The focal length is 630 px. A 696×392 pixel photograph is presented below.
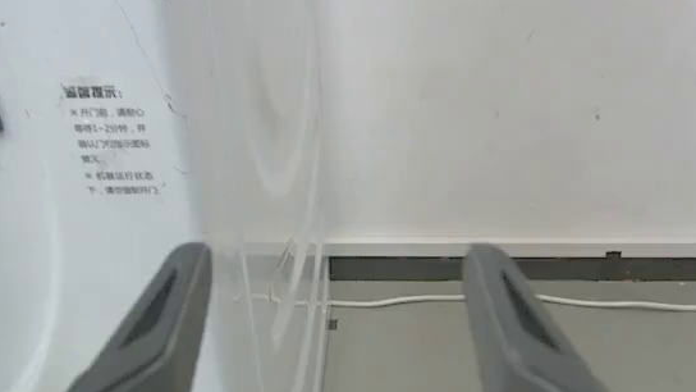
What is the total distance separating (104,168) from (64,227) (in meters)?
0.04

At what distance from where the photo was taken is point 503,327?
0.291ft

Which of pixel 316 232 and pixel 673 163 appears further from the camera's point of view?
pixel 673 163

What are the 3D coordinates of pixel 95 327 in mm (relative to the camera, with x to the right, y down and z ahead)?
(-120, 61, 285)

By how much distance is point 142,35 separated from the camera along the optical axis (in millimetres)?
221

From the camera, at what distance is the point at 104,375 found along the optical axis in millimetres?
78

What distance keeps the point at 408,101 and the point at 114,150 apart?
0.58 m

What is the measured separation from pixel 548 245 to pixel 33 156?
734 mm

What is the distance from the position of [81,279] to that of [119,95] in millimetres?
93

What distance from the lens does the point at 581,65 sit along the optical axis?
0.76 metres

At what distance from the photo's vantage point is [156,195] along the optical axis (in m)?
0.25

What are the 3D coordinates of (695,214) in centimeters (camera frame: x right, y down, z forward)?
(46.1, 2.4, 84.6)

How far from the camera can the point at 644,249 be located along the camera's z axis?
0.86 meters

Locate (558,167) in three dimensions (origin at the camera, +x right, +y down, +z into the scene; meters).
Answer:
(0.270, -0.038, 0.822)

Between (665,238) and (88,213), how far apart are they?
2.670 feet

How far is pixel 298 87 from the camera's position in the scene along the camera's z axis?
548 millimetres

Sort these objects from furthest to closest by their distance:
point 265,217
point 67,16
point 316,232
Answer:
point 316,232 → point 265,217 → point 67,16

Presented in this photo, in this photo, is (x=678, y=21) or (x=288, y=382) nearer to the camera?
(x=288, y=382)

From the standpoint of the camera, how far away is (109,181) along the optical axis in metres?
0.25

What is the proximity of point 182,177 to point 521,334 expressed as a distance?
185mm

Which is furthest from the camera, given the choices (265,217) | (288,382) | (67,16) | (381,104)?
(381,104)

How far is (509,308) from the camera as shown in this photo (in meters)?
0.09

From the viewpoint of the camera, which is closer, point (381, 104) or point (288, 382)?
point (288, 382)
